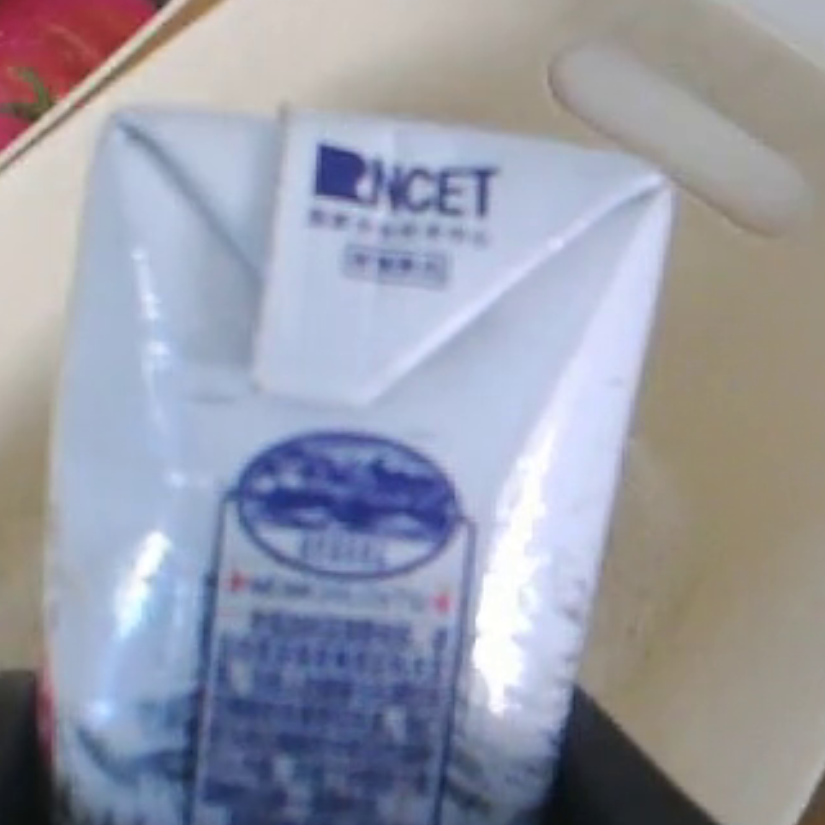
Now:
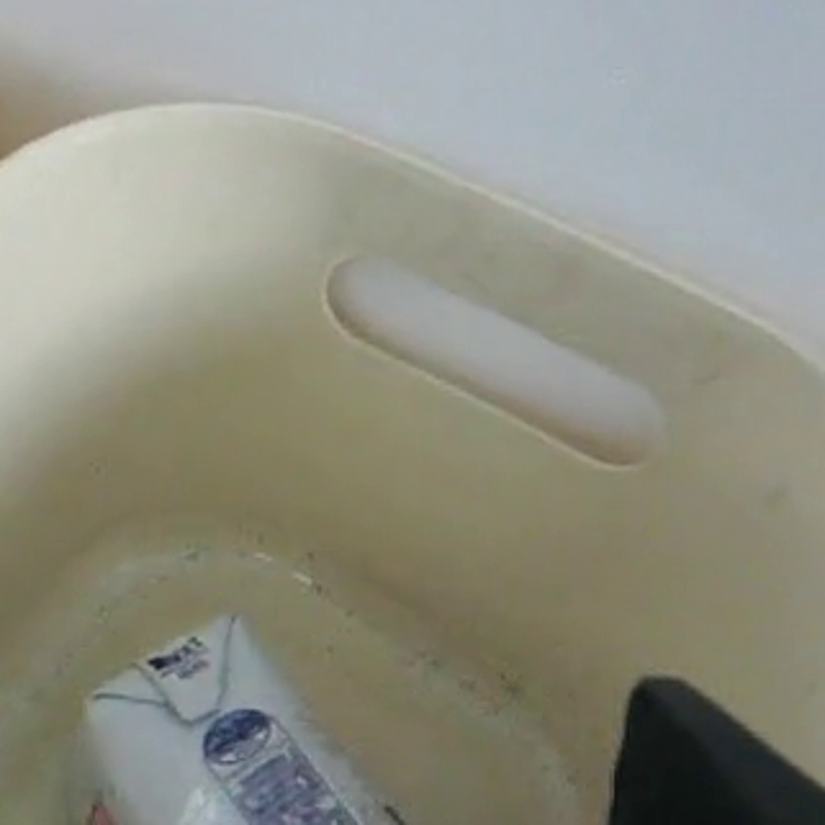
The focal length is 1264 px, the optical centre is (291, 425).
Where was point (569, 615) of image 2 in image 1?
[695, 359]
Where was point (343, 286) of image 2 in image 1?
[563, 64]
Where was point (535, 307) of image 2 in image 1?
[729, 95]
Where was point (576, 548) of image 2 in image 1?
[715, 302]
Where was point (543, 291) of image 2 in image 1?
[738, 82]
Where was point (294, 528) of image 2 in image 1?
hidden
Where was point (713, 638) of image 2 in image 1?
[819, 375]
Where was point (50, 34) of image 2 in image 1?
out of view
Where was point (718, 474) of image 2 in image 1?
out of view
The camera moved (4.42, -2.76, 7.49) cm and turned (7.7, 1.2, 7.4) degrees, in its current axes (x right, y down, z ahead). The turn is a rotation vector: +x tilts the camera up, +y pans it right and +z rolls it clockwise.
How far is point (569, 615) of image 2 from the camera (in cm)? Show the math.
Same point in image 1: (695, 359)
Lens distortion: small
Corrected for the turn = (695, 359) rotated by (-7.7, -1.2, -7.4) degrees = (665, 479)
Shift in y = 479 - 615 = -136 px
Pixels from centre = 479 - 425 = 54 px
Depth = (focal length * move down - pixels from centre * move ahead) / shift = (1264 * (-2.76) - 54 * 7.49) / (-136) = (-3488.64 - 404.46) / (-136) = -3893.1 / (-136) = 28.6 cm
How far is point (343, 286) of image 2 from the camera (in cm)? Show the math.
Same point in image 1: (563, 64)
Lens distortion: small
Corrected for the turn = (563, 64) rotated by (-7.7, -1.2, -7.4) degrees = (491, 214)
Shift in x = 491 - 343 = 148 px
Pixels from centre = 491 - 291 = 200 px
Depth = (focal length * move right - pixels from centre * move ahead) / shift = (1264 * 4.42 - 200 * 7.49) / 148 = (5586.88 - 1498) / 148 = 4088.88 / 148 = 27.6 cm
